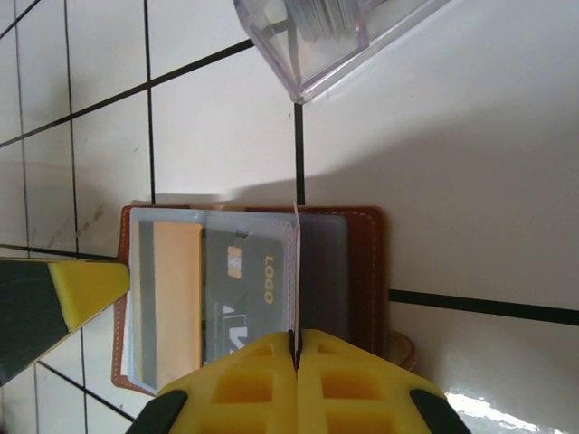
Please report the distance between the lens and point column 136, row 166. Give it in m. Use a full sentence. In camera coordinates, point column 136, row 166 has a depth of 0.207 metres.
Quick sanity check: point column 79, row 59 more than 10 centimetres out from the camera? Yes.
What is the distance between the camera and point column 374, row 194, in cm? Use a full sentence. From where the picture was taken, point column 374, row 194 is about 12.0 centimetres away.
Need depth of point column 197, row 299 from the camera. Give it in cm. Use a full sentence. Point column 197, row 299 sits 15.6 centimetres from the camera.
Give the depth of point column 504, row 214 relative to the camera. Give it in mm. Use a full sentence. The distance from the camera to point column 504, row 214 is 97 millimetres.
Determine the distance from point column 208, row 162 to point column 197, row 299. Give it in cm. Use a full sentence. The direct distance between point column 208, row 162 and point column 197, row 299 works out to 6.3 centimetres.
